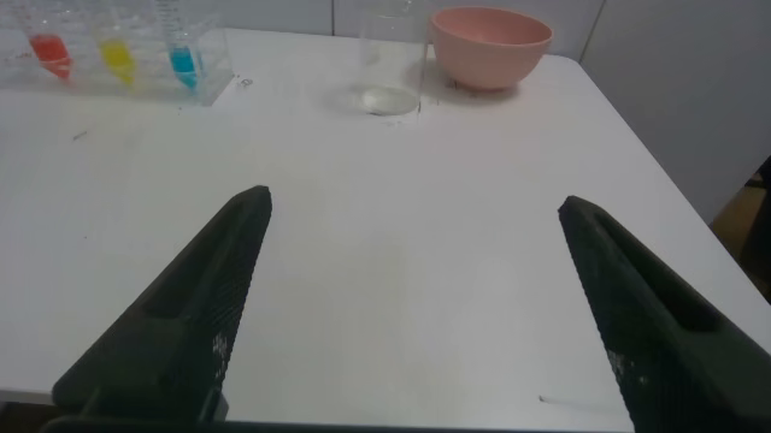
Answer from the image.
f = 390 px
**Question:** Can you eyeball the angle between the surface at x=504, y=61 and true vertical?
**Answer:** approximately 19 degrees

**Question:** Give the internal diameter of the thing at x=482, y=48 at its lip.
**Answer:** approximately 6 inches

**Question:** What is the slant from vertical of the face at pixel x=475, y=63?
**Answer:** approximately 22 degrees

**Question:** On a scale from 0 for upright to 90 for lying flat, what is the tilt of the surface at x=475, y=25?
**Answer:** approximately 29 degrees

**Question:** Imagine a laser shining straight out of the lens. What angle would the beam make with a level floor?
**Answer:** approximately 43 degrees

